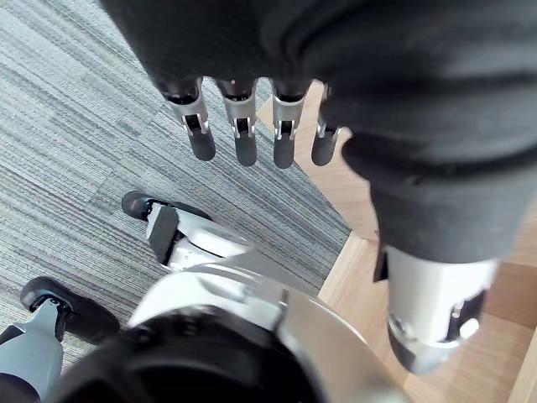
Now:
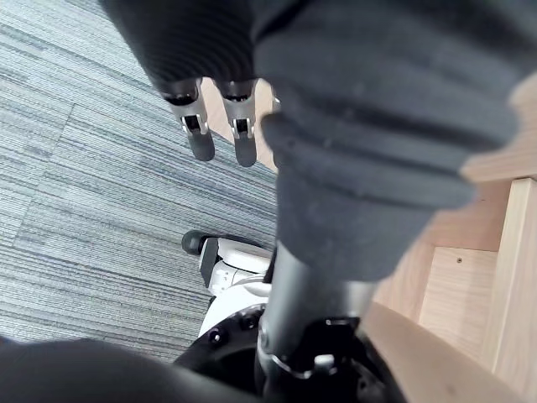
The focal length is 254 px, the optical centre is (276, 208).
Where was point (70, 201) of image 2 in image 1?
[146, 181]
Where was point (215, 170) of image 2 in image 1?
[272, 183]
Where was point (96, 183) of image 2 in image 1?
[172, 170]
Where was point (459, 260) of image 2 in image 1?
hidden
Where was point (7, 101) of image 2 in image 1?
[111, 74]
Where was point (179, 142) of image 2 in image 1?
hidden
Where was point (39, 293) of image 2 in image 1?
[96, 259]
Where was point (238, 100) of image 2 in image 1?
on the gripper
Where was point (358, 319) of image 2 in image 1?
on the gripper
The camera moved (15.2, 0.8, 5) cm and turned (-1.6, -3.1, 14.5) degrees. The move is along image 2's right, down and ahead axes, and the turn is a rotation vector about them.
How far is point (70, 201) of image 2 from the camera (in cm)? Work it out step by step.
Match in image 1: (146, 181)
Lens distortion: small
With the camera's turn undone = (146, 181) rotated by (1.6, 3.1, -14.5) degrees = (159, 206)
Disparity in x = 159 - 70 = 89 px
Pixels from centre = 159 - 276 = -117 px
Depth = (focal length * move right - pixels from centre * move ahead) / disparity = (254 * 15.2 - (-117) * 5) / 89 = (3860.8 - (-585)) / 89 = 4445.8 / 89 = 50.0 cm
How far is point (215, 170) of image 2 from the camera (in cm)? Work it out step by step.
Match in image 1: (272, 183)
Lens distortion: small
With the camera's turn undone = (272, 183) rotated by (1.6, 3.1, -14.5) degrees = (279, 176)
Disparity in x = 279 - 215 = 64 px
Pixels from centre = 279 - 276 = 3 px
Depth = (focal length * move right - pixels from centre * move ahead) / disparity = (254 * 15.2 - 3 * 5) / 64 = (3860.8 - 15) / 64 = 3845.8 / 64 = 60.1 cm
